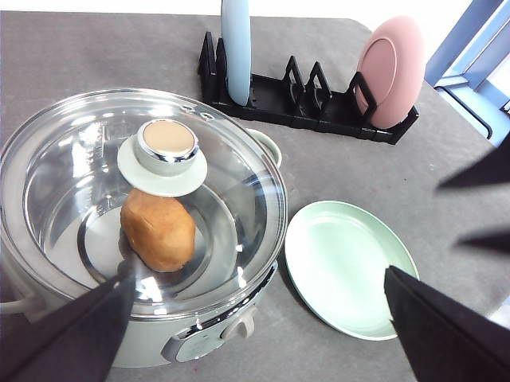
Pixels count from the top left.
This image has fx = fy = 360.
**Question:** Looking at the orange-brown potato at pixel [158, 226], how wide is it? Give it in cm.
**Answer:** 8.7 cm

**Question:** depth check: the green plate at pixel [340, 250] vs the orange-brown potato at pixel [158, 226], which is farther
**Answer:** the green plate

